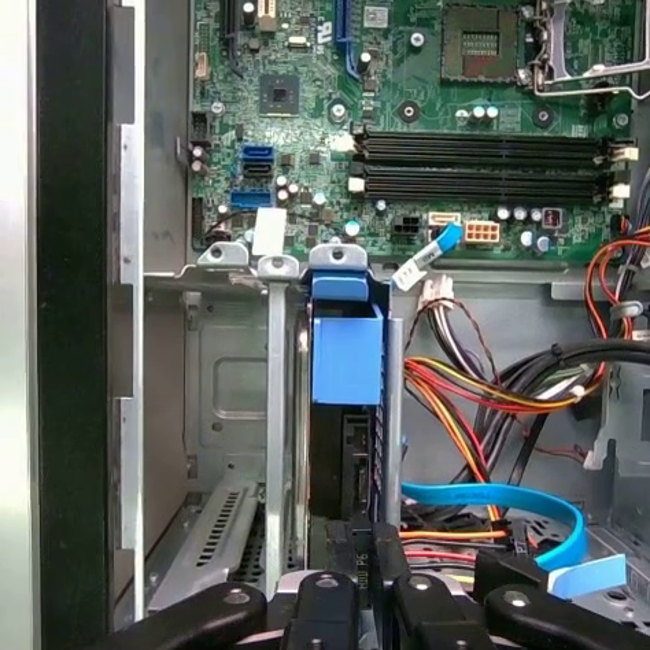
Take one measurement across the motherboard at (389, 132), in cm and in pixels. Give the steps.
Physical span ≈ 24.8 cm
Opposite edges: (191, 132), (630, 132)
Span in pixels = 630 − 191 = 439 px
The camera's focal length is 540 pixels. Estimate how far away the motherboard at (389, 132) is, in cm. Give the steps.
Distance = focal length × physical span ÷ span in pixels = 540 × 24.8 ÷ 439 = 30.5 cm
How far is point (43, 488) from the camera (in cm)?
15.0
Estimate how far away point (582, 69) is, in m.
0.305
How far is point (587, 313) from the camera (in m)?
0.302
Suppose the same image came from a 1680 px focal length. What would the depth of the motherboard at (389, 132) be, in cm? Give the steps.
Distance = focal length × physical span ÷ span in pixels = 1680 × 24.8 ÷ 439 = 94.9 cm
